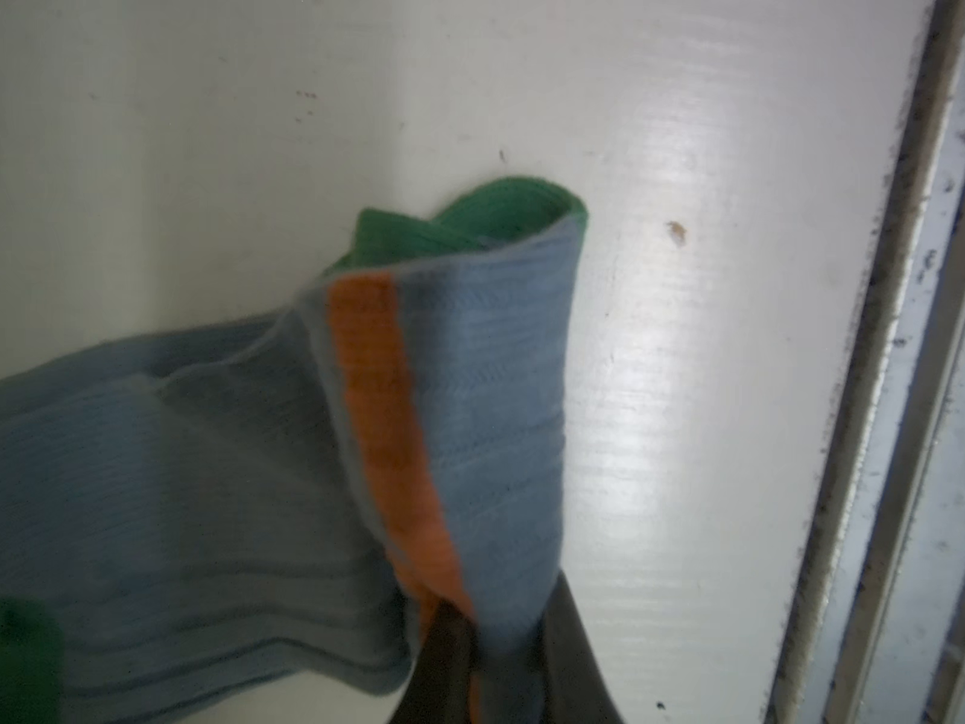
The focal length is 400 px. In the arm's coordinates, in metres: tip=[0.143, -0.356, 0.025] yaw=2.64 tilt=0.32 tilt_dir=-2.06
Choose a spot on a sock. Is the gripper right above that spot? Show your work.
Sock: at (184, 504)
Going straight down, the gripper lands at: (504, 551)
Gap right in the image ~ -0.082 m
Gap up in the image ~ 0.016 m
Image right, in the arm's axes = (cos(yaw), sin(yaw)) = (cos(2.64), sin(2.64)) = (-0.877, 0.481)
Image up, in the arm's axes = (-sin(yaw), cos(yaw)) = (-0.481, -0.877)
Move = gap right * image right + gap up * image up = -0.082 * (-0.877, 0.481) + 0.016 * (-0.481, -0.877) = (0.064, -0.053) m
Goal = tip + move = (0.143, -0.356) + (0.064, -0.053) = (0.207, -0.409) m
Distance to move = sqrt(0.064**2 + (-0.053)**2) = 0.083 m
Lined up (within 0.02 m)? 0.083 >= 0.02, so no
